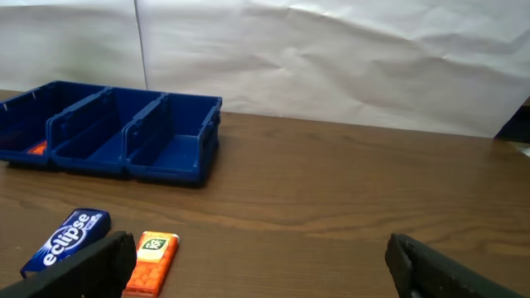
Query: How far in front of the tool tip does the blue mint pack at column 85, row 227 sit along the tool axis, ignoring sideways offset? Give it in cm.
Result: 12.7 cm
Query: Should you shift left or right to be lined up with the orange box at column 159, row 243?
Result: left
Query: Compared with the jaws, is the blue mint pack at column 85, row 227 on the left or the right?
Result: left
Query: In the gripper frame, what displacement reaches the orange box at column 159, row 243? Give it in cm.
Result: 10.8 cm left, 13.8 cm down, 12.1 cm forward
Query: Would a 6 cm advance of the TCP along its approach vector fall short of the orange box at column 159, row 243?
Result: yes
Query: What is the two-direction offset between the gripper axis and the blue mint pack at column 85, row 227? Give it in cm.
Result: 18.3 cm left, 12.3 cm down
